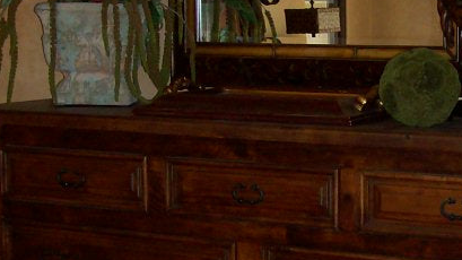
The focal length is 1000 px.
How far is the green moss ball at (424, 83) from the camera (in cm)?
226.8
